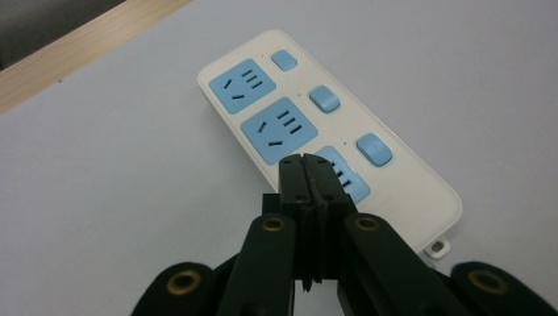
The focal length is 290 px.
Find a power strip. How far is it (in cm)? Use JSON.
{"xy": [290, 111], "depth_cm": 16.9}
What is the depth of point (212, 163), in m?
0.197
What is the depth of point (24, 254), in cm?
18.5
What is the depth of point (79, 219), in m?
0.191
